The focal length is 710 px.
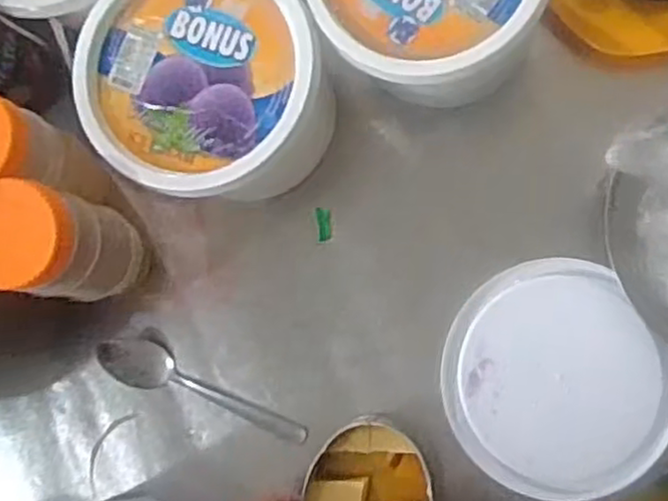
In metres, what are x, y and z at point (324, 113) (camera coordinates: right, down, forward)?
(-0.007, -0.114, 0.597)

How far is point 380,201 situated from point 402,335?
0.110 metres

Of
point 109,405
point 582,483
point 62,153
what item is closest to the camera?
point 582,483

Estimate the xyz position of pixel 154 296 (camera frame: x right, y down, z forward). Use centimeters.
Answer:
(-14.7, 3.9, 62.4)

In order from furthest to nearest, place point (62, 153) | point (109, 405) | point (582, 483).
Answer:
point (109, 405) → point (62, 153) → point (582, 483)

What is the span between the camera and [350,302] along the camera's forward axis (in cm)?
58.2

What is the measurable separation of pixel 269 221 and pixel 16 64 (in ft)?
0.783

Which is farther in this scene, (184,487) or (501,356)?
(184,487)

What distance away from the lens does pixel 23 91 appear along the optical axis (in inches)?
24.90

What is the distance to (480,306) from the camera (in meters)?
0.539

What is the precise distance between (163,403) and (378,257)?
0.696ft

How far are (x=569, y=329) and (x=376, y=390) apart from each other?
0.159m

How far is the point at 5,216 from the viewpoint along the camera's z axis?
50.1 centimetres

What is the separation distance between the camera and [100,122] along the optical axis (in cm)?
53.8

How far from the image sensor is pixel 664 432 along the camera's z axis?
492 millimetres

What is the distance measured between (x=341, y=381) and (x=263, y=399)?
0.064 metres

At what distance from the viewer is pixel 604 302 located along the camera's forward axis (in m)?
0.519

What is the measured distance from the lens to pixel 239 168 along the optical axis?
50.0 cm

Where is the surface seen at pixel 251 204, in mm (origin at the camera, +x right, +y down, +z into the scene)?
(-66, -38, 606)

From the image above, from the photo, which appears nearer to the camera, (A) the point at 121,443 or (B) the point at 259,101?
(B) the point at 259,101

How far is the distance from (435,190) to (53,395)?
35.8cm

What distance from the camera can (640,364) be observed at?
0.504 meters

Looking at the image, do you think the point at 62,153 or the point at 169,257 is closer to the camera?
the point at 62,153
